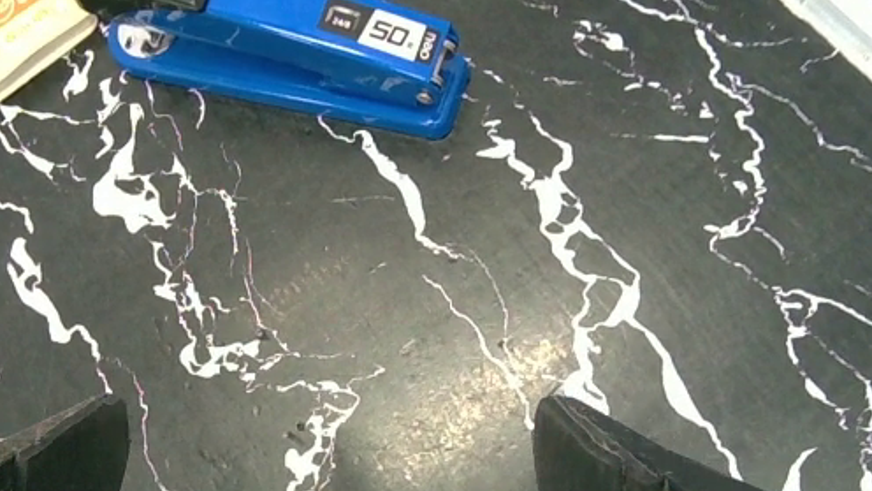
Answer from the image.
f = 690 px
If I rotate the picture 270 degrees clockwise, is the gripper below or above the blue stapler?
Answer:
Above.
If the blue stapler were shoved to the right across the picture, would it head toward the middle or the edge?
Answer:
The middle.
